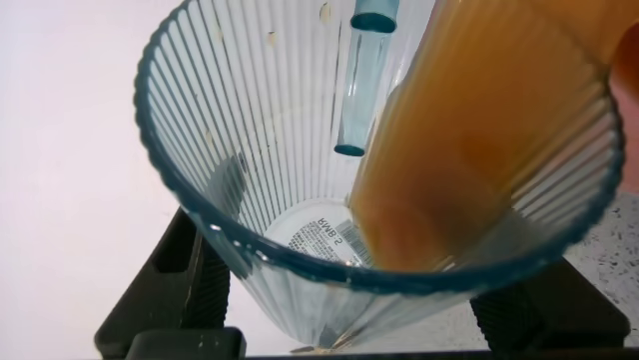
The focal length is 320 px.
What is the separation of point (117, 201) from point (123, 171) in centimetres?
3.4

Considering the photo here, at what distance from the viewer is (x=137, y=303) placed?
6.8 centimetres

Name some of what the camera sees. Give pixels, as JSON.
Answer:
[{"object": "cup", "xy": [259, 150]}]

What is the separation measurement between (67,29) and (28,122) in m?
0.096

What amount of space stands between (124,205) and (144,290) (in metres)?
0.304

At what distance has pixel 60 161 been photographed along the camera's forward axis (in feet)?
1.032

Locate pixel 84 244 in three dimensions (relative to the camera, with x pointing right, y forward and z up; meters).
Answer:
(-0.243, 0.339, -0.070)

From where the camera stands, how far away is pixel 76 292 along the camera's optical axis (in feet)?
1.147

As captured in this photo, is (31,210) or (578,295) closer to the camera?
(578,295)

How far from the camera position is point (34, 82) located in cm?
29.6

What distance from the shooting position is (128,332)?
2.49 inches

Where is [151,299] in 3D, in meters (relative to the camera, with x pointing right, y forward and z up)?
(-0.035, 0.069, -0.026)

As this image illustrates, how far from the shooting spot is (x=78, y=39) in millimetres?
288

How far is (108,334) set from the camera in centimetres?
6.3

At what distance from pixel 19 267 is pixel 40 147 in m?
0.141

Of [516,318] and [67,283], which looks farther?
[67,283]

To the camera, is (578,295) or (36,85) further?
(36,85)

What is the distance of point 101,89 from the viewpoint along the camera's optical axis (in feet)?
0.980
